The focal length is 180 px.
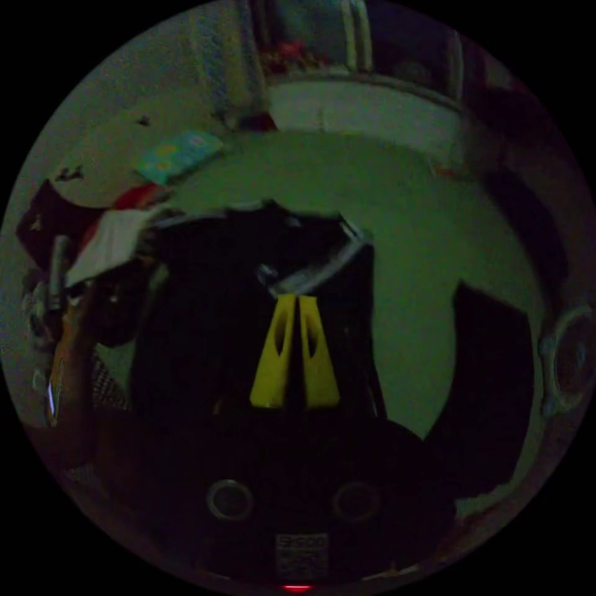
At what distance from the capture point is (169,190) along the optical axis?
658mm

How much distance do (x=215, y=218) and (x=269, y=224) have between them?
174 millimetres

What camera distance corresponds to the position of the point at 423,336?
11.48 inches

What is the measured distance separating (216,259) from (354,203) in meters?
0.43

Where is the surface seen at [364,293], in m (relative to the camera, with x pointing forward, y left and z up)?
(0.338, -0.129, 0.021)

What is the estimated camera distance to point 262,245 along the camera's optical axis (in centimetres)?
39.7

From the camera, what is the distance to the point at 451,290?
323 mm

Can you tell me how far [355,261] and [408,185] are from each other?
519 millimetres

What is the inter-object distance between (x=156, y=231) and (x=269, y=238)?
14.16 inches

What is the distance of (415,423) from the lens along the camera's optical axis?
226 millimetres

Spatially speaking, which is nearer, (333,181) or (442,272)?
(442,272)

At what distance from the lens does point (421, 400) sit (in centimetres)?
24.2

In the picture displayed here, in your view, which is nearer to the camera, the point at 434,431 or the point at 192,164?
the point at 434,431

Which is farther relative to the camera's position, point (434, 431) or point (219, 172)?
point (219, 172)

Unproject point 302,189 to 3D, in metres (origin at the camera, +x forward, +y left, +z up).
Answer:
(0.534, -0.006, 0.394)

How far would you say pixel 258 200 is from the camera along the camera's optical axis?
1.708ft

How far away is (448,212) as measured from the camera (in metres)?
0.45

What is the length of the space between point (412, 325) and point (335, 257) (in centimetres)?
21.2

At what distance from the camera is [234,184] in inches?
23.93

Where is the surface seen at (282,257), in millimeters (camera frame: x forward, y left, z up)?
(380, 40, 101)

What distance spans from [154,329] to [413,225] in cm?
76.8

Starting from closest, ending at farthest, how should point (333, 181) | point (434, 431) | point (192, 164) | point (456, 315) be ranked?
point (434, 431) < point (456, 315) < point (333, 181) < point (192, 164)

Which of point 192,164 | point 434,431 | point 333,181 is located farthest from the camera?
point 192,164
